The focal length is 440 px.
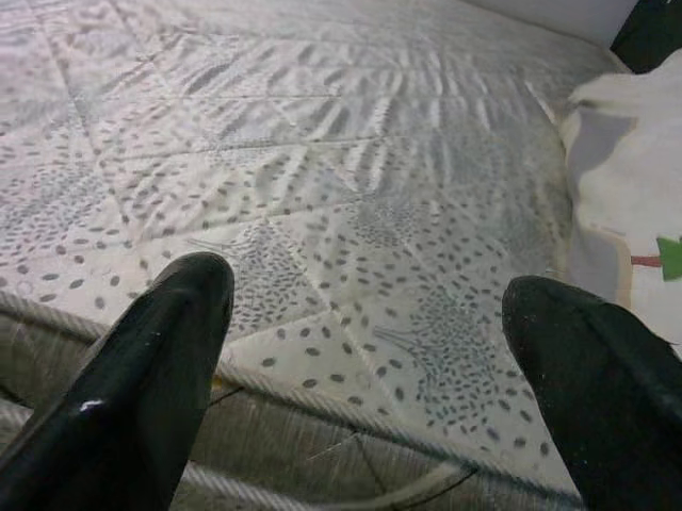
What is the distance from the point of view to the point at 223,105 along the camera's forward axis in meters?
0.466

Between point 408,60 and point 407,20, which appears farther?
point 407,20

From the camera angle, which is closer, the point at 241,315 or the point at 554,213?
the point at 241,315

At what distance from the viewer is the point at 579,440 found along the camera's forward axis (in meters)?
0.074

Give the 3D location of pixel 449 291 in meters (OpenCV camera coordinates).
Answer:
(0.083, 0.030, 0.341)

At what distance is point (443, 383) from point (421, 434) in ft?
0.129

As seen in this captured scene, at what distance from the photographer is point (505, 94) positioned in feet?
2.426

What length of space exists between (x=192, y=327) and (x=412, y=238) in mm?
314

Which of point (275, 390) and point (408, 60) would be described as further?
point (408, 60)

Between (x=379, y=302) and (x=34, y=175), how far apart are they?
273 millimetres

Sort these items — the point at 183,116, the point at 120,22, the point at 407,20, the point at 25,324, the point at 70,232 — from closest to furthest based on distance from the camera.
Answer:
the point at 25,324 < the point at 70,232 < the point at 183,116 < the point at 120,22 < the point at 407,20

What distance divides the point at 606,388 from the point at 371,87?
598 mm

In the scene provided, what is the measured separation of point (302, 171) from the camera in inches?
16.18

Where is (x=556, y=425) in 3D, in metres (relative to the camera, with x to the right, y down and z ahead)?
(0.040, 0.032, 0.081)

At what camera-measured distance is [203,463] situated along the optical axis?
0.261 m

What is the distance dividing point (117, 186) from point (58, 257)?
8.1 centimetres

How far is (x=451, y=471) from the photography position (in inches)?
9.64

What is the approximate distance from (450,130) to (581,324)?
537mm

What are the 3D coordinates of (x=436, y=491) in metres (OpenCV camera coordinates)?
(0.053, 0.136, 0.246)

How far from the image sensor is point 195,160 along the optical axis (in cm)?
38.3

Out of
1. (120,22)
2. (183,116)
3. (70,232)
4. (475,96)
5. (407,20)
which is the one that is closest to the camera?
(70,232)

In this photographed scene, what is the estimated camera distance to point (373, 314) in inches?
11.95

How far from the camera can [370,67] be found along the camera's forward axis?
668 millimetres
